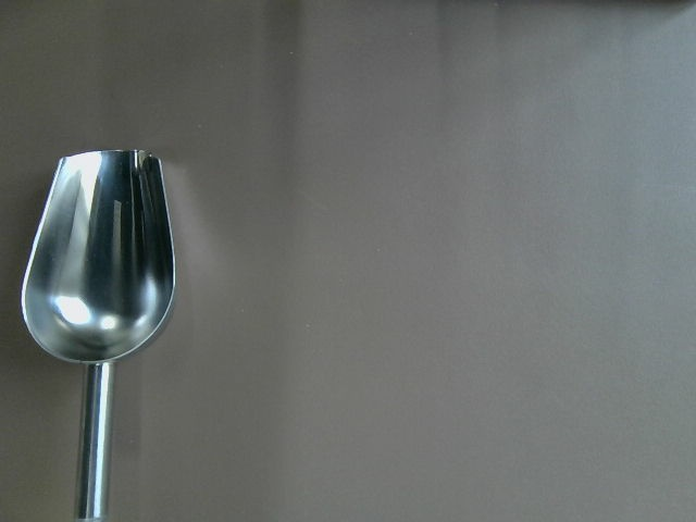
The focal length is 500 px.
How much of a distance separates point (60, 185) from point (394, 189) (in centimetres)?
22.2

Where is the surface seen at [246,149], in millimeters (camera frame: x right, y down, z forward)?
(-73, -78, 355)

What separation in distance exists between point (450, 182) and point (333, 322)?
128 mm

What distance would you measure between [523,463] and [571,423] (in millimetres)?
43

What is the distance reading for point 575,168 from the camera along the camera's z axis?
13.78 inches

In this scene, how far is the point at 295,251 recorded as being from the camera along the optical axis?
35.3 cm

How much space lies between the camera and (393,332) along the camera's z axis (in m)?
0.351

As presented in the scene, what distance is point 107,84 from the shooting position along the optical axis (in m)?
0.358

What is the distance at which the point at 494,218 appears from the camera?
1.150 ft

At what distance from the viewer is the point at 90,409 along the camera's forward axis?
0.309 m

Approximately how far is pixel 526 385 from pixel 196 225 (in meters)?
0.256

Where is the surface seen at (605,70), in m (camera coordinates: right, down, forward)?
(0.179, -0.133, 0.351)

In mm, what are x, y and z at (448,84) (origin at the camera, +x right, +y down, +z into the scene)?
(70, -123, 353)

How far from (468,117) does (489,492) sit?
0.260 metres

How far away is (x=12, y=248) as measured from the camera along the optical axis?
14.07 inches

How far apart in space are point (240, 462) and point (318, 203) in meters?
0.189

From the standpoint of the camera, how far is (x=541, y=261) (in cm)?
34.9

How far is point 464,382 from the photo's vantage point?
1.145 ft
